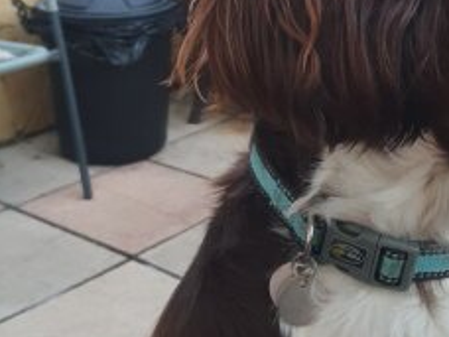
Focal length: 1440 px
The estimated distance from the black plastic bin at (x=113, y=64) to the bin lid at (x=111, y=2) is nineteen centimetres.
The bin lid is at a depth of four hundred fifteen centimetres.
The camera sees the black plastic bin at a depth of four hundred nine centimetres.
